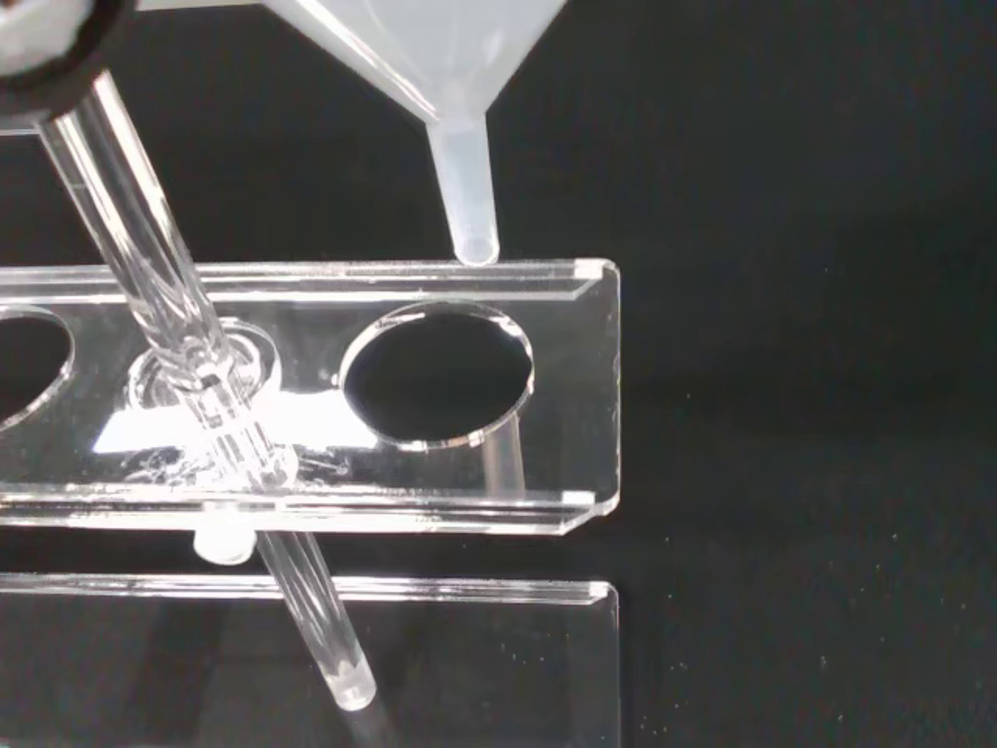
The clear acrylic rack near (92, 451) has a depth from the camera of 21.4 cm.
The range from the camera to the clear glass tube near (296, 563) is 28.7 cm.
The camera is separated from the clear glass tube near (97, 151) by 18.1 cm.
